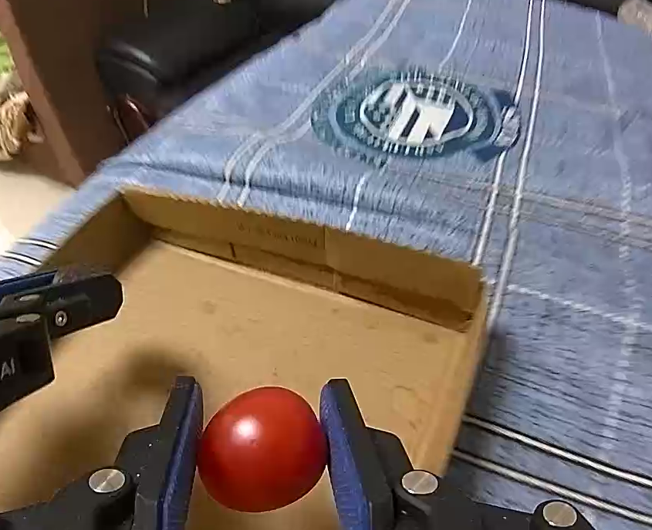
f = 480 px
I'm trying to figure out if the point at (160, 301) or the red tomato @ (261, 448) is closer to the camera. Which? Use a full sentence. Of the point at (160, 301) and the red tomato @ (261, 448), the lower depth value goes to the red tomato @ (261, 448).
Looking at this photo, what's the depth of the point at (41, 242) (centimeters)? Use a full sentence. The distance between the lens and the point at (41, 242) is 27.2 cm.
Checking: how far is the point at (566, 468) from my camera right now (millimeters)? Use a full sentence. From where the picture was taken, the point at (566, 468) is about 162 mm away.
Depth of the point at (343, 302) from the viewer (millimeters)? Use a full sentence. The point at (343, 302) is at a depth of 224 mm.
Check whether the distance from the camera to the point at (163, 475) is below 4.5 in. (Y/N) Y
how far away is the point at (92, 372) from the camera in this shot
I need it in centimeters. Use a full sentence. Along the camera's viewing axis, the point at (92, 372) is 20.6 cm out.
